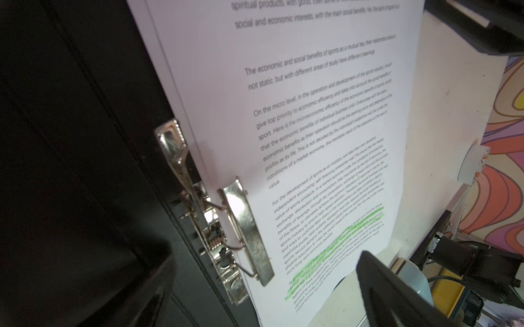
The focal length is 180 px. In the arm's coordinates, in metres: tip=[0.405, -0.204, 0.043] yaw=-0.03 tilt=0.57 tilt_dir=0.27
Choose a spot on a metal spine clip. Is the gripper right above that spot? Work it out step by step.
Metal spine clip: at (201, 209)
Spot straight below the gripper: (255, 257)
Offset right in the image ≈ -0.022 m
Offset up in the image ≈ 0.025 m
Image right, in the arm's axes = (cos(yaw), sin(yaw)) = (cos(-0.03), sin(-0.03)) = (1.000, -0.030)
Image up, in the arm's axes = (-sin(yaw), cos(yaw)) = (0.030, 1.000)
Move = offset right × image right + offset up × image up = -0.022 × (1.000, -0.030) + 0.025 × (0.030, 1.000) = (-0.021, 0.026) m
Target = tip + move = (0.405, -0.204) + (-0.021, 0.026) = (0.384, -0.178) m
Distance to move = √((-0.021)² + 0.026²) = 0.033 m
Lined up (within 0.02 m)? 0.033 ≥ 0.02, so no
